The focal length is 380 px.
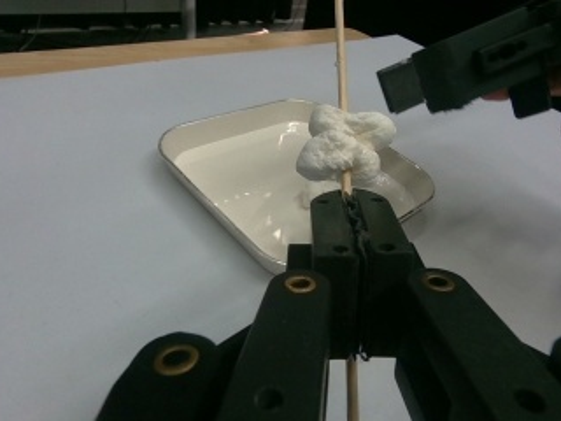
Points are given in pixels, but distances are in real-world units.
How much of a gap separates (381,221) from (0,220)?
0.21m

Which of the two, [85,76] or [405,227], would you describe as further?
[85,76]

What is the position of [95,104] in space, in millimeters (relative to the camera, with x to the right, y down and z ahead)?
(-146, -84, 313)

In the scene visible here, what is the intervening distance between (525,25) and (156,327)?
19.3 cm

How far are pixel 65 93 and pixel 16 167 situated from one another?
10.0 cm

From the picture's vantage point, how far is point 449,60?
0.426 feet

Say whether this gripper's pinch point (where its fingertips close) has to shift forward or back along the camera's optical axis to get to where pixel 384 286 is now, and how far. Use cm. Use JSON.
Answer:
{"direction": "back", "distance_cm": 3.7}

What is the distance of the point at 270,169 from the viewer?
278 mm

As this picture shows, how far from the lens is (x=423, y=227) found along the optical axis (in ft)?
0.83

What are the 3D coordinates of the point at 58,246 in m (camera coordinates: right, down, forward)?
(-0.114, 0.019, 0.206)

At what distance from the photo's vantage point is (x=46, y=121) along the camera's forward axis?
287mm

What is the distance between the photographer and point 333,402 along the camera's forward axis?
16.1 cm

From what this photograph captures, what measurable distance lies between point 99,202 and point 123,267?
0.05 m

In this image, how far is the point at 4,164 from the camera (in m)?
0.25

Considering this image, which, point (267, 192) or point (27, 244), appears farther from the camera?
point (267, 192)

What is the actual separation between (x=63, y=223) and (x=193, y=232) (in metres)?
0.07

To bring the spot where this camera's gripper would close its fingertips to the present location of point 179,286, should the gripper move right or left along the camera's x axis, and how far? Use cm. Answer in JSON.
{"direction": "left", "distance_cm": 6.9}

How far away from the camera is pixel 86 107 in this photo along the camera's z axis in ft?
1.01

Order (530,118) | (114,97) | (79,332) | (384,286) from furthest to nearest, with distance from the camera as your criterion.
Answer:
(530,118), (114,97), (79,332), (384,286)

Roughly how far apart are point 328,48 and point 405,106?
334 mm

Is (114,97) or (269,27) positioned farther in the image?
(269,27)

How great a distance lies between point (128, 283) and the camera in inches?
7.63

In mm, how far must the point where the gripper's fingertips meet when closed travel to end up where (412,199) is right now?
178

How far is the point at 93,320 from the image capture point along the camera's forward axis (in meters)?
0.18

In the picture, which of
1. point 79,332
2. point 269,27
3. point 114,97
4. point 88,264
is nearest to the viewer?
point 79,332

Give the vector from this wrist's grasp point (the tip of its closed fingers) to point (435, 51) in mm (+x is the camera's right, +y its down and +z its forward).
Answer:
(36, -64, 18)

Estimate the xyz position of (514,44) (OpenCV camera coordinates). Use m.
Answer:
(0.082, -0.058, 0.126)
